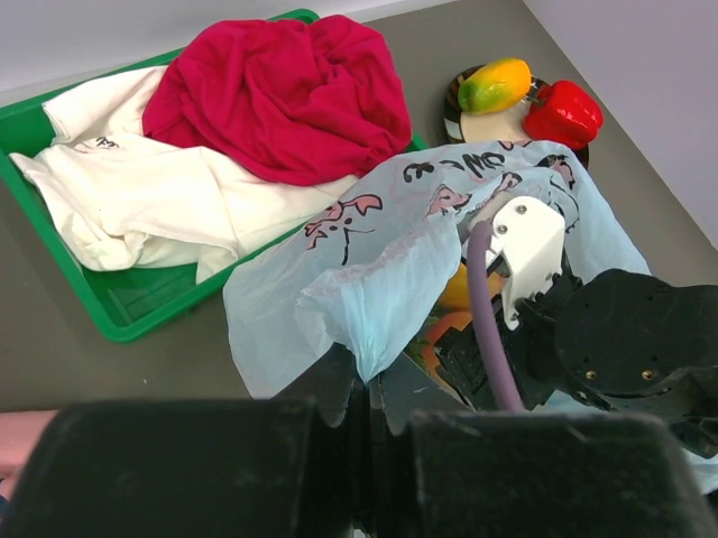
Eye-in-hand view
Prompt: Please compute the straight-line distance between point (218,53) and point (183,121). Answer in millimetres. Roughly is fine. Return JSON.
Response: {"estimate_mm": 79}

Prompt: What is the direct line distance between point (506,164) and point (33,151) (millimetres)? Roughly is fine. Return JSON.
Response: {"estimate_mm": 433}

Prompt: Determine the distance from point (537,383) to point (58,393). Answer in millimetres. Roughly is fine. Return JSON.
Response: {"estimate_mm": 393}

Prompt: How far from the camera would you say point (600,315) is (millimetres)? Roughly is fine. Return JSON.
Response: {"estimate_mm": 201}

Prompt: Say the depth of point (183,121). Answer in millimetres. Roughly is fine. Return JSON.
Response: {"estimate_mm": 452}

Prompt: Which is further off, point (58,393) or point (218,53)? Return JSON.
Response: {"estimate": "point (218,53)"}

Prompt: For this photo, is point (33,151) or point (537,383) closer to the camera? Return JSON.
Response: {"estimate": "point (537,383)"}

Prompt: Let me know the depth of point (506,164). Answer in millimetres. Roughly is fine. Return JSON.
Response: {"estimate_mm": 329}

